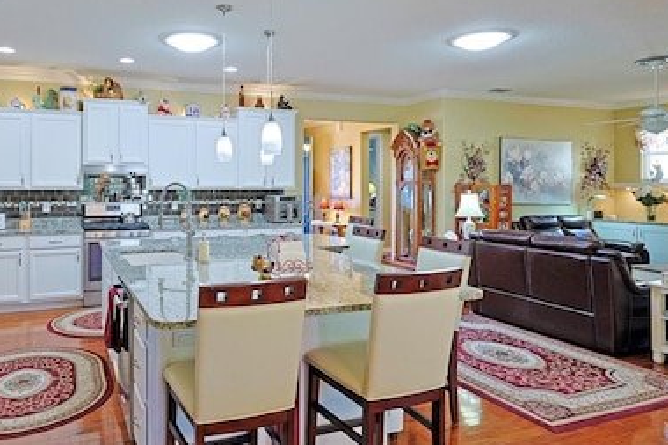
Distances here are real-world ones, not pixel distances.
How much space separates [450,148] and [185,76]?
13.3 feet

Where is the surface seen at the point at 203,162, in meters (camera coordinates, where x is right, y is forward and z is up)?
(-1.68, 6.42, 0.76)

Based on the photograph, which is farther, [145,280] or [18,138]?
[18,138]

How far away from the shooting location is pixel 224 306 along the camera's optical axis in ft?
6.12

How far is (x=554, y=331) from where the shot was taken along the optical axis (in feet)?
16.6

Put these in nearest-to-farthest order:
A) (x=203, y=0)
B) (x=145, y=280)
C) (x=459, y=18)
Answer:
(x=145, y=280) < (x=203, y=0) < (x=459, y=18)

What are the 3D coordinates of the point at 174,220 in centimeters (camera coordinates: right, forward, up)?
(-204, 643, 2)

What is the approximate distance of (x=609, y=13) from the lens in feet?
14.4

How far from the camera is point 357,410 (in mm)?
2820

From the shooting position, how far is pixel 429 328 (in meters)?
2.29

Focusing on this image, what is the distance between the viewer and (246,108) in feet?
21.9

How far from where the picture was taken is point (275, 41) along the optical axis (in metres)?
4.77

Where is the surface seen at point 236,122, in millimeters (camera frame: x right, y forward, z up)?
(-1283, 6592, 1302)

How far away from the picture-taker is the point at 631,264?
548cm

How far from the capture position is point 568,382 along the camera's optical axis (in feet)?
13.3

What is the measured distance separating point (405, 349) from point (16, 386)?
109 inches

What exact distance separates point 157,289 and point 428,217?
6.20 m

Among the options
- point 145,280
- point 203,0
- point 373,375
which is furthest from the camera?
point 203,0

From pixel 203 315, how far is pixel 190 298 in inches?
21.5

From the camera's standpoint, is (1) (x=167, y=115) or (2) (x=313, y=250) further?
(1) (x=167, y=115)

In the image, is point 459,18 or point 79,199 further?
point 79,199

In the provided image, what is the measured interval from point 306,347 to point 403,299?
67 centimetres

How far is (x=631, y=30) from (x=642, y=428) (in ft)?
10.8
